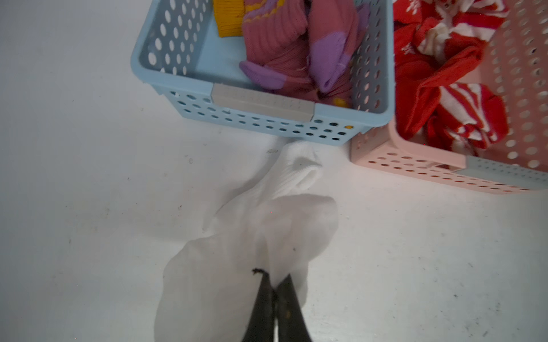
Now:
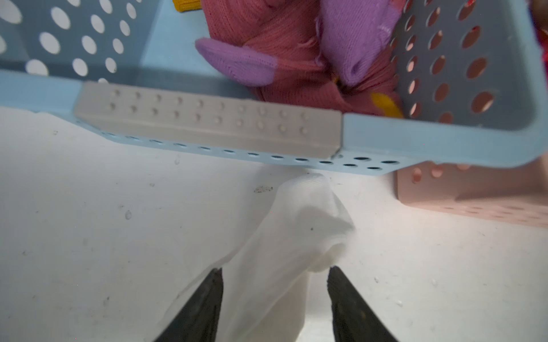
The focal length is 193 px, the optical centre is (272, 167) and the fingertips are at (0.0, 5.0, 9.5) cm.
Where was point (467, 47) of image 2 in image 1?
[376, 78]
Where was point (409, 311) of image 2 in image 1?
[352, 221]
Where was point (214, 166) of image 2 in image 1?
[242, 135]
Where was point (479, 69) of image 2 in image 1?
[378, 89]
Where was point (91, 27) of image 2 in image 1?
[180, 49]
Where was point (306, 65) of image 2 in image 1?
[301, 80]
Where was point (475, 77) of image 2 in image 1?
[376, 93]
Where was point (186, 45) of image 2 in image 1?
[224, 60]
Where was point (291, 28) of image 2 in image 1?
[293, 59]
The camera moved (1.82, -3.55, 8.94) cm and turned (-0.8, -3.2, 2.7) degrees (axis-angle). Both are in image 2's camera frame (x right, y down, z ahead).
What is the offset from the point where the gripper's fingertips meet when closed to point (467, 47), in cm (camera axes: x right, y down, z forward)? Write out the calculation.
Match in image 1: (376, 78)
Lens distortion: small
With the camera's turn undone = (376, 78) rotated by (0.8, 3.2, -2.7) degrees = (387, 67)
Parallax in x = 387 - 467 = -80 px
Pixels from centre = 387 - 272 = 115 px
Depth = (focal length × move right - pixels from centre × move ahead) / parallax = (193 × 1.82 - 115 × 8.94) / (-80) = (351.26 - 1028.1) / (-80) = -676.84 / (-80) = 8.5 cm
Right of the camera ≈ 8.6 cm
Down from the camera ≈ -5.0 cm
From the fingertips = (right, down, depth) - fingertips = (8.6, -5.0, 8.5) - (0.0, 5.0, 9.5) = (8.6, -10.0, -1.0) cm
Between the fingers? no
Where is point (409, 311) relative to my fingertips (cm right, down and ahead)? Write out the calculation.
Match in image 1: (352, 221)
Lens distortion: small
With the camera's turn undone = (352, 221) rotated by (0.8, 3.2, -2.7) degrees = (367, 215)
Parallax in y = 215 - 311 = -96 px
Pixels from centre = 215 - 167 = 48 px
Depth = (focal length × move down - pixels from centre × move ahead) / parallax = (193 × (-3.55) - 48 × 8.94) / (-96) = (-685.15 - 429.12) / (-96) = -1114.27 / (-96) = 11.6 cm
Right of the camera ≈ 8.3 cm
Down from the camera ≈ 8.2 cm
From the fingertips = (right, down, depth) - fingertips = (8.3, 8.2, 11.6) - (0.0, 5.0, 9.5) = (8.3, 3.2, 2.1) cm
Between the fingers? no
